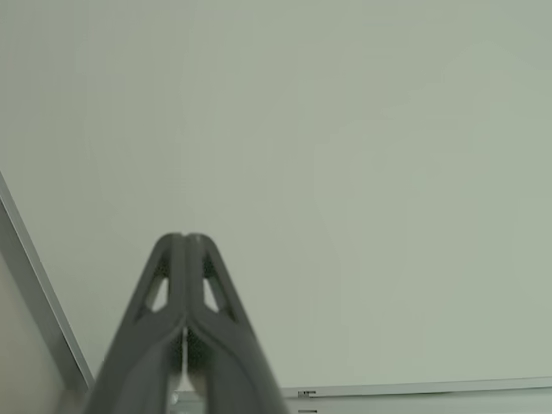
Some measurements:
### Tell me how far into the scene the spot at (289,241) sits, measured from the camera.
736 millimetres

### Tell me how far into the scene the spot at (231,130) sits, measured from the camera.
644 millimetres

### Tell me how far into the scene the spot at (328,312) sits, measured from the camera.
810 millimetres

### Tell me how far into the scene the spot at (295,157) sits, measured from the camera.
667 millimetres

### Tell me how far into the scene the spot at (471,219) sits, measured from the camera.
720 millimetres

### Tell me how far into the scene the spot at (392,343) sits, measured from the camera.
846 millimetres

